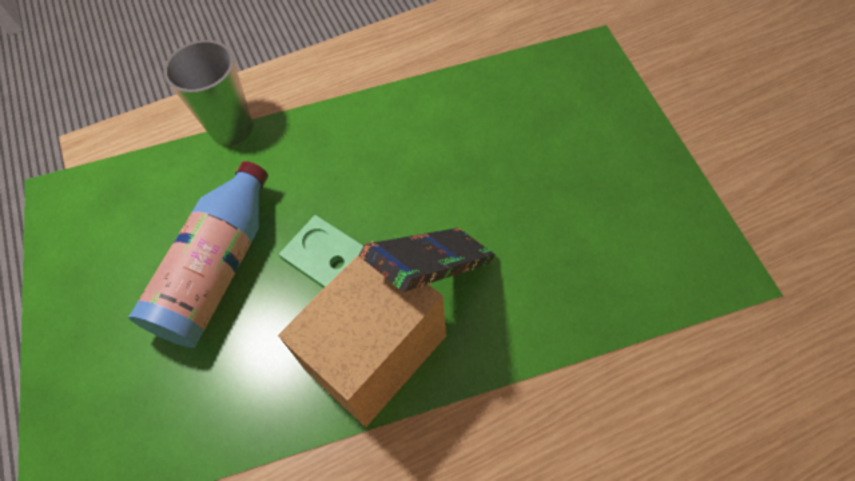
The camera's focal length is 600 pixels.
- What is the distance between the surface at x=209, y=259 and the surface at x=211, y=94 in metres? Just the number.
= 0.166
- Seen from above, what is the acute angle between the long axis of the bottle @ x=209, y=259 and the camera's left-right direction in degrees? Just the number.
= 71
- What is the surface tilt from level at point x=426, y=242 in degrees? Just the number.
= 48
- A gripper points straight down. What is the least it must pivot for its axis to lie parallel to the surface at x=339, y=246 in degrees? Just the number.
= 90
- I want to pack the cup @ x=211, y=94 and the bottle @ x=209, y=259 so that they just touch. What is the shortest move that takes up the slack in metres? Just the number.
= 0.054
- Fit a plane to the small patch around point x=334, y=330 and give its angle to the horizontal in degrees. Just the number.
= 0
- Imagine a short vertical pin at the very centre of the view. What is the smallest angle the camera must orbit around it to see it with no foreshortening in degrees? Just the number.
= 61
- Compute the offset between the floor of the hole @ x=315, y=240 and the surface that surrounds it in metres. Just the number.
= 0.005
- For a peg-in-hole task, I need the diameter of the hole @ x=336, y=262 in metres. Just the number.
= 0.015
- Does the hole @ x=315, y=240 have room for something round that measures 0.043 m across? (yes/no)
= no
